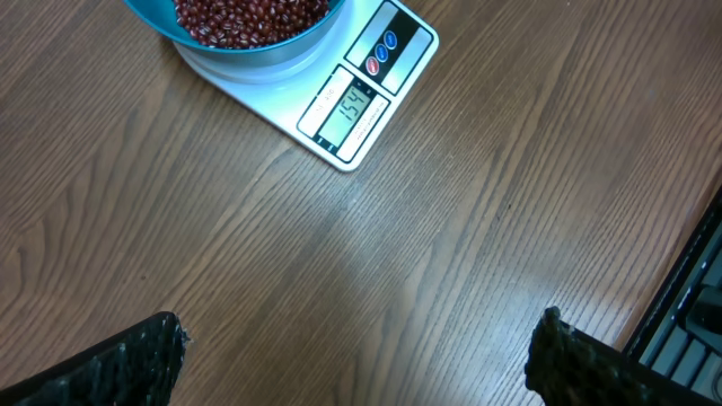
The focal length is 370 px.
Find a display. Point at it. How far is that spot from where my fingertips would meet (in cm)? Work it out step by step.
Where the fingertips would meet: at (358, 333), depth ≈ 9.5 cm
Display: at (344, 116), depth ≈ 31.2 cm
Ahead = object depth - fingertip depth = 31.2 - 9.5 = 21.7 cm
Right of the fingertips ≈ -1.4 cm
Down from the fingertips ≈ -10.8 cm
Straight-line distance = sqrt(ahead^2 + right^2 + down^2) = sqrt(21.7^2 + (-1.4)^2 + (-10.8)^2) = 24.3 cm
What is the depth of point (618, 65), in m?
0.36
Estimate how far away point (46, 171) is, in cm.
30.6
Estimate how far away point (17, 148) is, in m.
0.31
